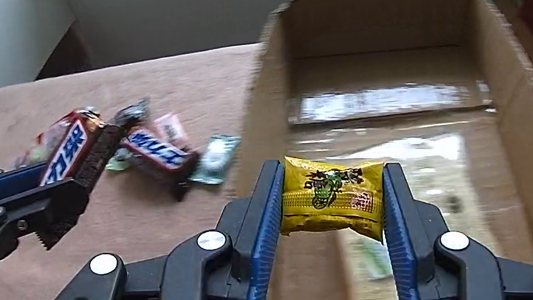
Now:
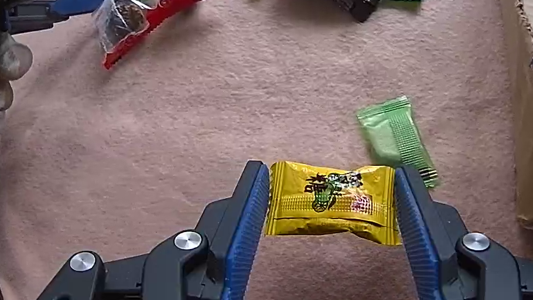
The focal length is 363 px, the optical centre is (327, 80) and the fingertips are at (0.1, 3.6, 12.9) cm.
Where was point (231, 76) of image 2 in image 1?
[96, 243]
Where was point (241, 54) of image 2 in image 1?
[102, 225]
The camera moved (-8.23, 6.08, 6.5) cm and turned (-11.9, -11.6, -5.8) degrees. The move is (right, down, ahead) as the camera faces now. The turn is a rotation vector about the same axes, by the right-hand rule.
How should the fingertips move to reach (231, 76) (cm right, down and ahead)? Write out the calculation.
Match in image 1: (96, 243)
Lens distortion: too large to triangulate
Depth ≈ 20.1 cm
Right of the camera ≈ -5.5 cm
Down from the camera ≈ -0.3 cm
Offset = (right, down, depth) − fingertips = (-5.5, -0.3, 20.1) − (0.1, 3.6, 12.9) = (-5.6, -3.9, 7.2) cm
Is that point where the fingertips would close? no
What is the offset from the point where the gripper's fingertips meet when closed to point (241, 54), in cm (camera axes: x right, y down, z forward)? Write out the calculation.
Match in image 1: (102, 225)
Lens distortion: too large to triangulate
Depth ≈ 21.0 cm
Right of the camera ≈ -5.1 cm
Down from the camera ≈ -1.6 cm
Offset = (right, down, depth) − fingertips = (-5.1, -1.6, 21.0) − (0.1, 3.6, 12.9) = (-5.2, -5.2, 8.1) cm
Is that point where the fingertips would close? no
